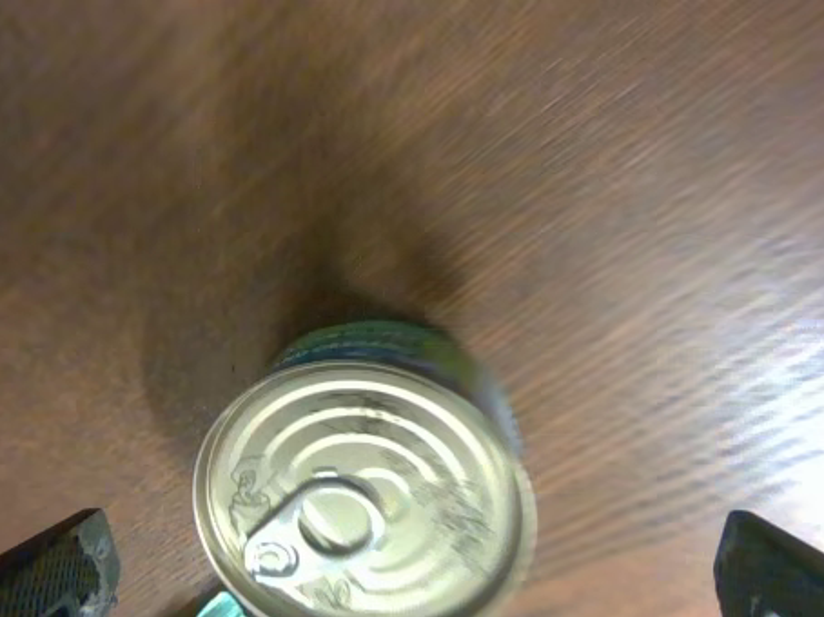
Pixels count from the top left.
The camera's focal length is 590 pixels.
tool tip to the metal can near (365, 519) - 0.04 m
